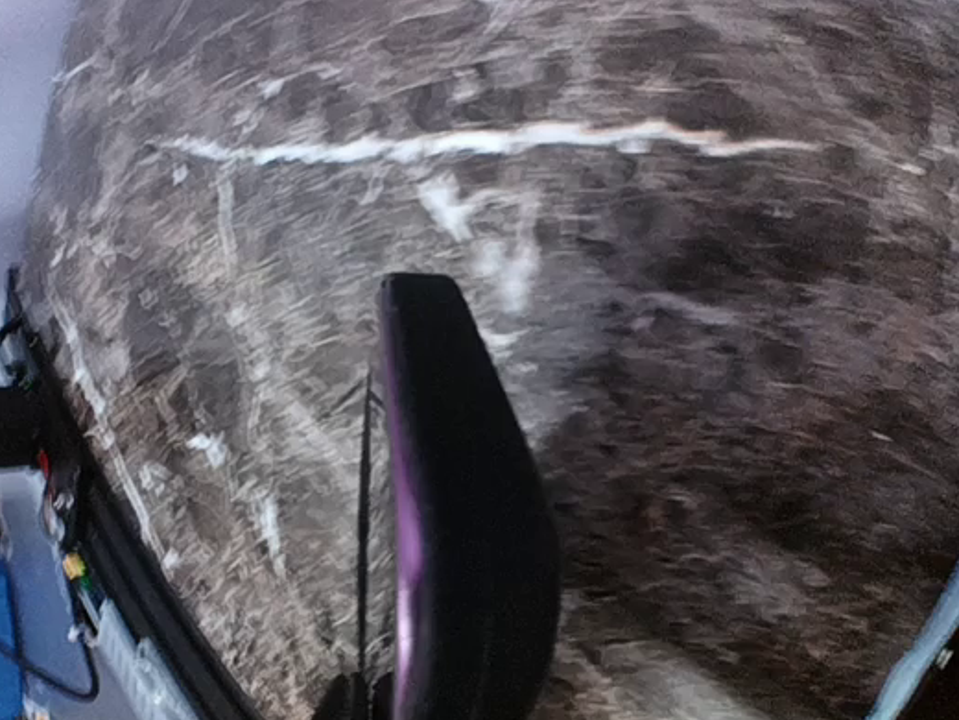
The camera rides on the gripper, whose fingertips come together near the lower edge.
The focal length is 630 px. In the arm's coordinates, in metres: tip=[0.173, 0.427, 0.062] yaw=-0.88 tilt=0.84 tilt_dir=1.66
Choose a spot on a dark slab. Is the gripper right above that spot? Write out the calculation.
Dark slab: pixel (753, 340)
Where the gripper would land: (571, 612)
Gap right in the image ≈ 0.038 m
Gap up in the image ≈ 0.058 m
Image right, in the arm's axes = (cos(yaw), sin(yaw)) = (cos(-0.88), sin(-0.88)) = (0.637, -0.771)
Image up, in the arm's axes = (-sin(yaw), cos(yaw)) = (0.771, 0.637)
Move = gap right · image right + gap up · image up = 0.038 · (0.637, -0.771) + 0.058 · (0.771, 0.637) = (0.069, 0.008) m
New position = tip + move = (0.173, 0.427) + (0.069, 0.008) = (0.242, 0.435) m
Distance to move = √(0.069² + 0.008²) = 0.069 m
Lined up (within 0.02 m)? 0.069 ≥ 0.02, so no
